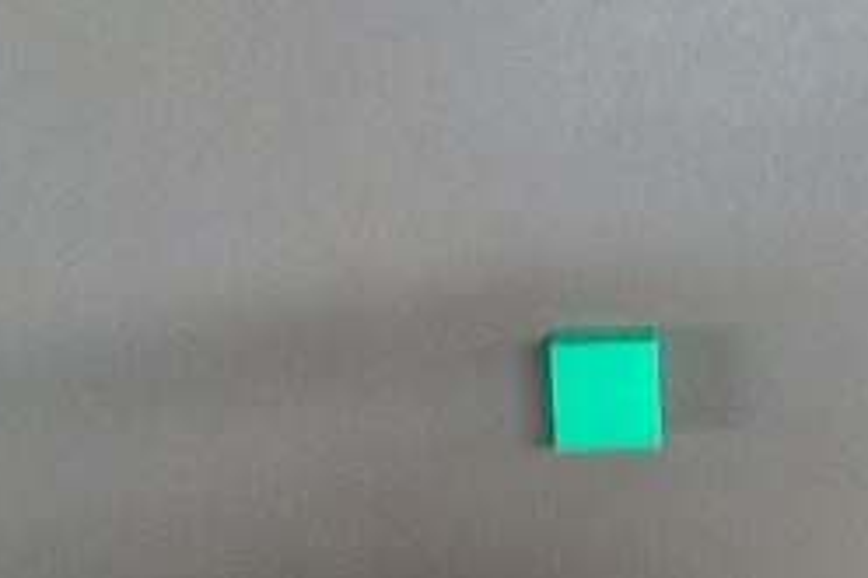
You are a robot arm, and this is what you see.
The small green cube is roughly 4 centimeters across.
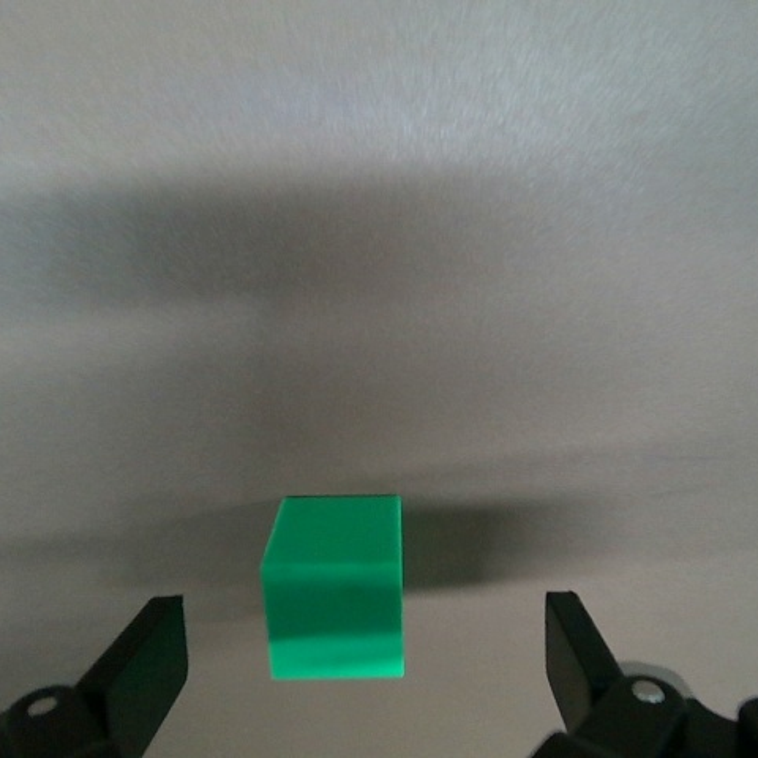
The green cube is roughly 3 centimeters across.
